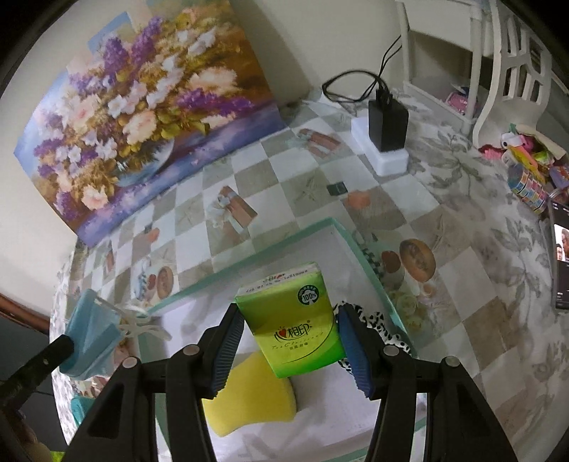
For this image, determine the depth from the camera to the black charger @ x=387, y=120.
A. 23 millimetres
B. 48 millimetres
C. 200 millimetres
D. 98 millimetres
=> C
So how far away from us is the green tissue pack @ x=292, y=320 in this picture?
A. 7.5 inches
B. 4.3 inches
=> B
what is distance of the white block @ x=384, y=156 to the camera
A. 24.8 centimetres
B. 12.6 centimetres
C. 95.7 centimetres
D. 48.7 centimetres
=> A
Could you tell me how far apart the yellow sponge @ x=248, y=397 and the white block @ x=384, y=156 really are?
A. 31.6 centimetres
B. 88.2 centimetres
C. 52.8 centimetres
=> A
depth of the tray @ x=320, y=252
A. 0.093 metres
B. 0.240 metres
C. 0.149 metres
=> B
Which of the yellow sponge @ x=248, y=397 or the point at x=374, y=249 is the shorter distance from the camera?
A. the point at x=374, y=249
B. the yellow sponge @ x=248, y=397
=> B
